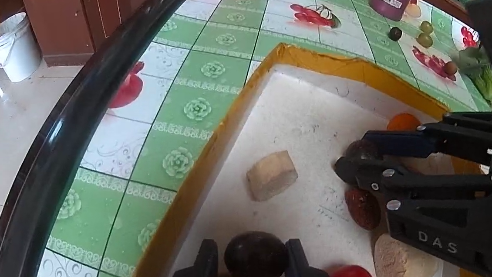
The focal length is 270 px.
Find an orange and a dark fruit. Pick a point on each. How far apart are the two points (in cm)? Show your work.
Orange: at (402, 122), depth: about 18.3 cm
Dark fruit: at (257, 258), depth: about 10.5 cm
Difference in the image plane: about 14.0 cm
Depth difference = 18.3 - 10.5 = 7.8 cm
Distance = sqrt(difference in the image plane^2 + depth difference^2) = sqrt(14.0^2 + 7.8^2) = 16.0 cm
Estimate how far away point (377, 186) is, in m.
0.141
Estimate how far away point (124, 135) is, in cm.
17.4
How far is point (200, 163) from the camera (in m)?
0.130
